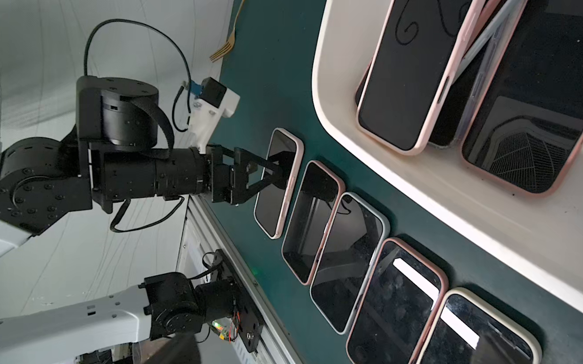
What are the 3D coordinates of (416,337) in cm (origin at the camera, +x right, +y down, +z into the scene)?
(11.8, 13.6, 26.5)

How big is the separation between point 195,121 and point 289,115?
0.14 m

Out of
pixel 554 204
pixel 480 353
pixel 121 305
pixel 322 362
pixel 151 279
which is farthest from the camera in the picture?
pixel 151 279

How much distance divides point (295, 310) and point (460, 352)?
0.785 feet

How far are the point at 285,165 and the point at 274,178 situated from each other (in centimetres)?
3.2

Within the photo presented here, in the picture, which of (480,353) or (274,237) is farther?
(274,237)

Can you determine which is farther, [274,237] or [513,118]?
[274,237]

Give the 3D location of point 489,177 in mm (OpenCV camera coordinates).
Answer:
(156, -4, 217)

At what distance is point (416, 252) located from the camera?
0.27m

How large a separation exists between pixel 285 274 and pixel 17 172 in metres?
0.31

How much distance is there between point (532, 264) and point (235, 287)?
1.633 ft

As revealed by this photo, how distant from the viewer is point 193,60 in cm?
65.5

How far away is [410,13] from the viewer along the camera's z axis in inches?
9.02

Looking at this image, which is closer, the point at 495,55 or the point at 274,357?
the point at 495,55

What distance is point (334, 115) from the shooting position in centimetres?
27.6

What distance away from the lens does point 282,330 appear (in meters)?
0.47

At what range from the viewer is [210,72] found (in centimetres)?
67.7

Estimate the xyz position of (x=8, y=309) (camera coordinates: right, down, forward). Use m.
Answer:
(-0.595, 0.254, 0.712)

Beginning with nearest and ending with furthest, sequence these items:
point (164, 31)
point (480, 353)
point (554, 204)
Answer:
1. point (480, 353)
2. point (554, 204)
3. point (164, 31)

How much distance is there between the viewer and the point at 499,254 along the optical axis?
0.15m

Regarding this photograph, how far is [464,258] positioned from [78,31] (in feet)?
2.24

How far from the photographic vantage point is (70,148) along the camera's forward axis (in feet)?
1.09

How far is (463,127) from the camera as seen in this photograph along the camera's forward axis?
0.756 ft
